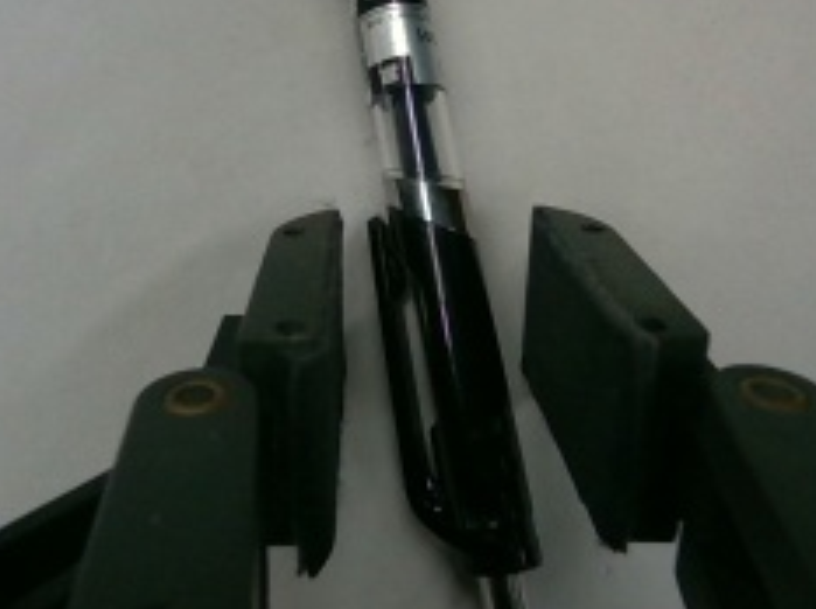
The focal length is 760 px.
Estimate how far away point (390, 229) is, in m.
0.10
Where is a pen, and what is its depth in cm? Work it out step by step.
Location: (464, 467)
Endpoints: (370, 229), (466, 210)
Size in the image = sqrt((466 - 370)**2 + (229 - 210)**2) = 98 px
Actual size ~ 1.2 cm
Depth = focal length * actual size / size in the image = 760 * 1.2 / 98 = 9.3 cm
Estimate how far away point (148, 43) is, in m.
0.12
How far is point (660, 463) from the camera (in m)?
0.07
